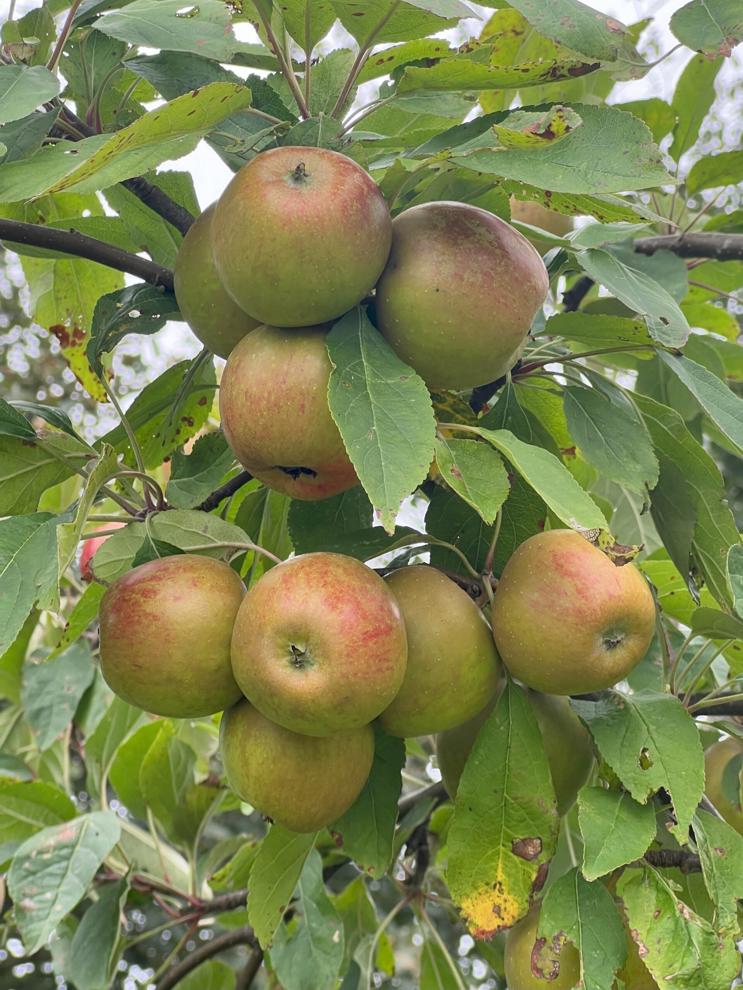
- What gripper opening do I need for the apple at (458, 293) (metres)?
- The real-world width of the apple at (458, 293) is close to 0.072 meters.
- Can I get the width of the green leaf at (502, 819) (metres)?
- A grasp on the green leaf at (502, 819) requires a jaw opening of about 0.042 meters.
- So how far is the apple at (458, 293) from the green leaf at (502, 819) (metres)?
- A straight line from the apple at (458, 293) to the green leaf at (502, 819) would be 0.212 meters long.
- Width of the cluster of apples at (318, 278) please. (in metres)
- The cluster of apples at (318, 278) is roughly 0.133 meters across.
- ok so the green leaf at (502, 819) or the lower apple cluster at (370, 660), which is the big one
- Out of the green leaf at (502, 819) and the lower apple cluster at (370, 660), the one that is bigger in person is the lower apple cluster.
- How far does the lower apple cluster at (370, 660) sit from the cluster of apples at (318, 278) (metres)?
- The segment joining the cluster of apples at (318, 278) and the lower apple cluster at (370, 660) has a length of 0.143 meters.
